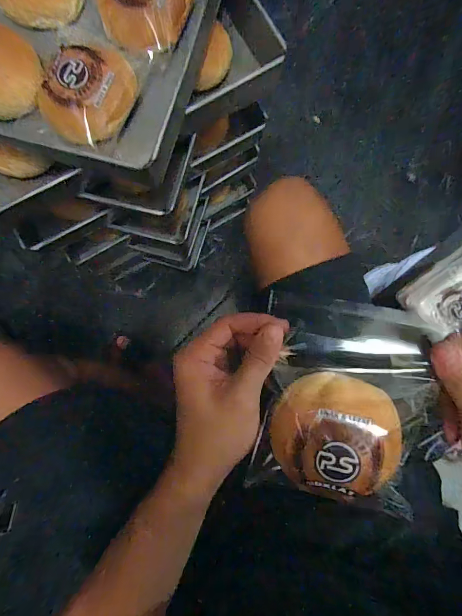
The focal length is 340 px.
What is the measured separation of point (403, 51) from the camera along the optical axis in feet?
1.444

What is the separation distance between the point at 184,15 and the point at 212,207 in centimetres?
42.8

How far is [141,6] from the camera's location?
13.45 inches

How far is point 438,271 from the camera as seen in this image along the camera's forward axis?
1.693ft

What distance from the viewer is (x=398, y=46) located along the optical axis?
0.441m

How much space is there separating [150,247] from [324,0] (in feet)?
1.705

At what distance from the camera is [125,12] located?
344 mm

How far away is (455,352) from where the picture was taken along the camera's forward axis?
242mm

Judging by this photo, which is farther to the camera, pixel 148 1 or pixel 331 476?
pixel 148 1

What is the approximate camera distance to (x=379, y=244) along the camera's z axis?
0.536m

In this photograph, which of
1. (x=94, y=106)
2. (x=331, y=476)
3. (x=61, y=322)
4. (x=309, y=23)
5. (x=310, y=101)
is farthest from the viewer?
(x=61, y=322)

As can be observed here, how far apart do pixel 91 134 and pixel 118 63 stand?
7.8cm

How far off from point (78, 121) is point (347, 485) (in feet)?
1.315

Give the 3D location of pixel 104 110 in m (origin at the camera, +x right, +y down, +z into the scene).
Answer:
(-0.127, -0.200, 0.336)

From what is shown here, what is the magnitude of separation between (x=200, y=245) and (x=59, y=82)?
50.7 centimetres

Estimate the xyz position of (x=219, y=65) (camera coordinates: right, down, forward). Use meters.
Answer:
(-0.015, -0.313, 0.427)

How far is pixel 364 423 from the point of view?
249 mm

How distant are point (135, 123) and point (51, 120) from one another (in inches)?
3.35

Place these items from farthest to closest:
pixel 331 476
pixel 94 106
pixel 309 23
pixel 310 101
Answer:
pixel 310 101 → pixel 309 23 → pixel 94 106 → pixel 331 476

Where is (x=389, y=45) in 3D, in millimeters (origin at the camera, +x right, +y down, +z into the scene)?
(214, -354, 442)

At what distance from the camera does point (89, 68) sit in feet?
1.067

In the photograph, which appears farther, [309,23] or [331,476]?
[309,23]
